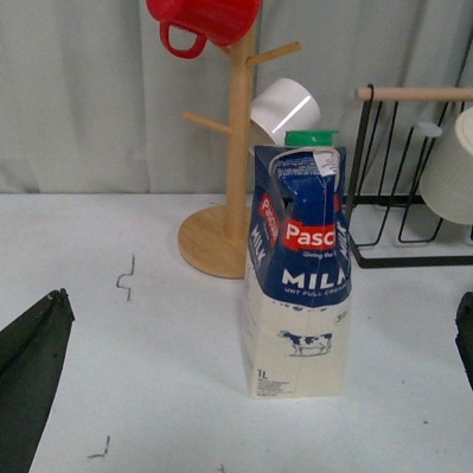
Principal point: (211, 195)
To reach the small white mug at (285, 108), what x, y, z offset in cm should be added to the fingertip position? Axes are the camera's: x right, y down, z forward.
(6.3, -10.8, 36.8)
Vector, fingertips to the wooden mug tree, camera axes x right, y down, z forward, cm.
(-0.7, 2.3, 42.9)
